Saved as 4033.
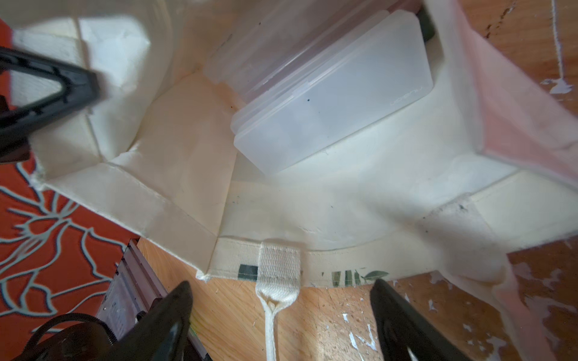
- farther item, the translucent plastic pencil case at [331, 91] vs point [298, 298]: point [298, 298]
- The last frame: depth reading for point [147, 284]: 0.38 m
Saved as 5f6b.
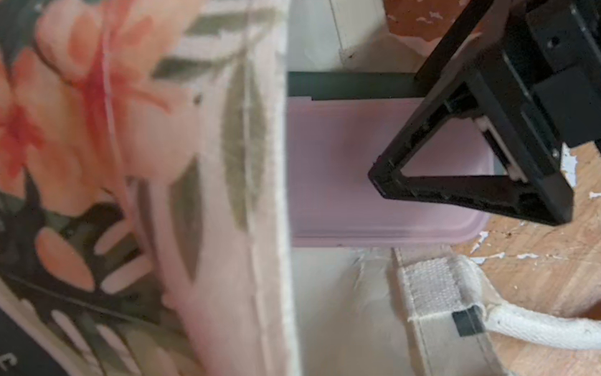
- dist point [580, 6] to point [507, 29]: 0.02 m
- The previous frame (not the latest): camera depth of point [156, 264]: 0.39 m
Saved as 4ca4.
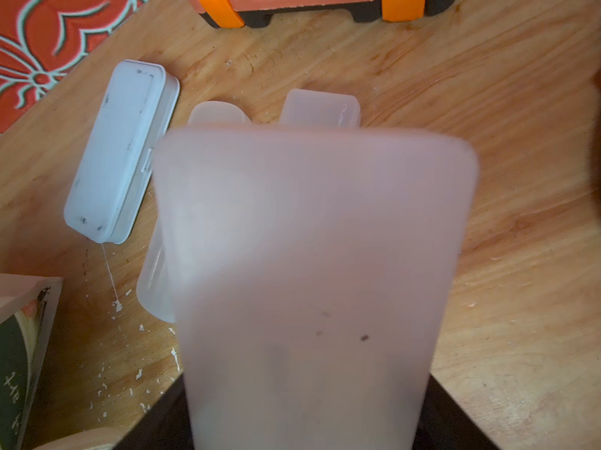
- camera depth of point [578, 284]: 0.17 m
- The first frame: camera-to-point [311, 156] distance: 0.20 m
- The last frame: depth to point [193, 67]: 0.32 m
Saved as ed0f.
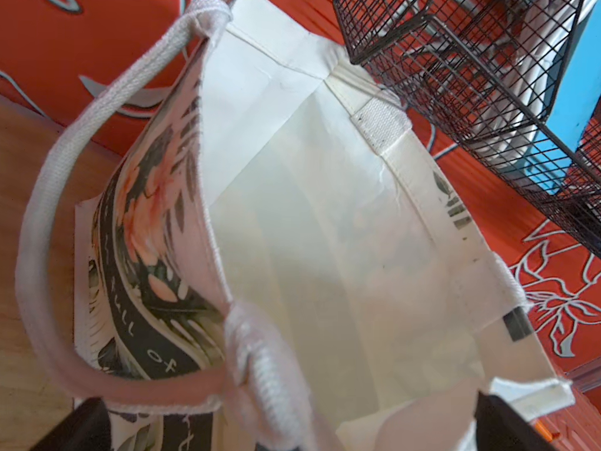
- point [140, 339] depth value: 0.22 m
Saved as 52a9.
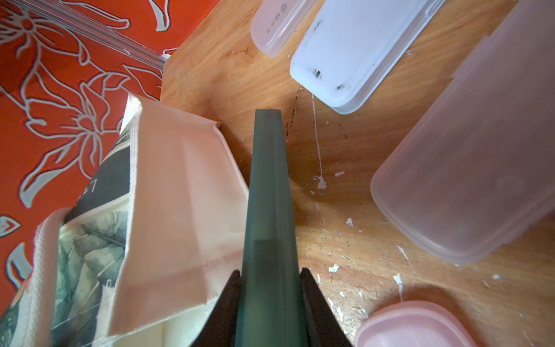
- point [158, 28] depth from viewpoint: 0.55 m
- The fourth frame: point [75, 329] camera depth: 0.32 m
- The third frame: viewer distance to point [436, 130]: 0.21 m
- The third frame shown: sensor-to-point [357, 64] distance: 0.24 m
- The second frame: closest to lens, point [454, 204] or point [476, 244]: point [454, 204]
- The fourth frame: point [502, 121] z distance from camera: 0.31 m
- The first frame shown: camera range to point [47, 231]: 0.38 m
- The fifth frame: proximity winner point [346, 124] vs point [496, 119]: point [496, 119]
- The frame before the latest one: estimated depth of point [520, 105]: 0.26 m
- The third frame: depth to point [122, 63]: 0.32 m
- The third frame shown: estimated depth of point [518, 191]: 0.18 m
